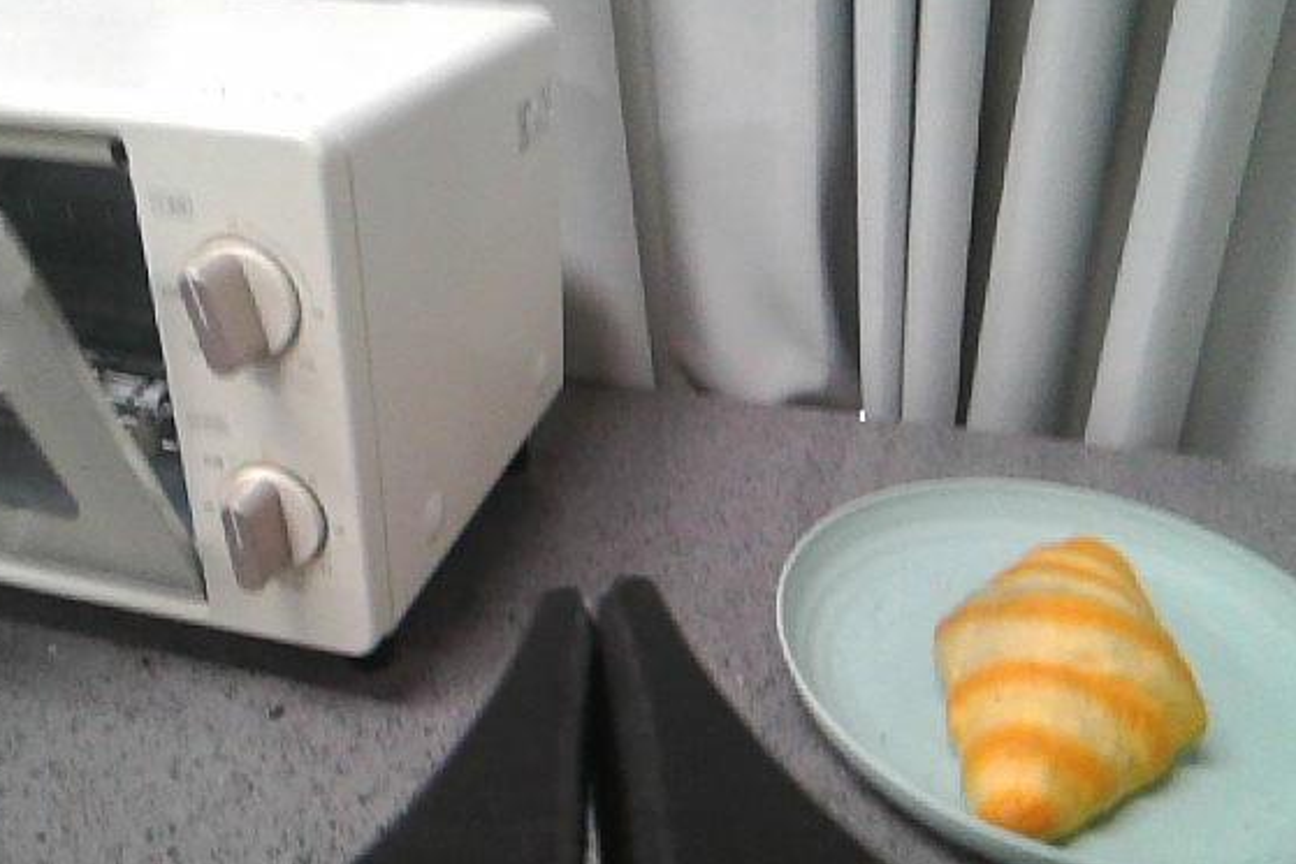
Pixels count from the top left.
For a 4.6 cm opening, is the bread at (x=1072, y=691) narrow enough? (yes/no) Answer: no
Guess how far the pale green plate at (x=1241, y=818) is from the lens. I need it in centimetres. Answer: about 34.8 cm
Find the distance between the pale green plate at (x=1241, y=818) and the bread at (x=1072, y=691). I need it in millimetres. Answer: about 65 mm
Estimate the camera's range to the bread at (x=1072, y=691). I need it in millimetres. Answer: about 346 mm
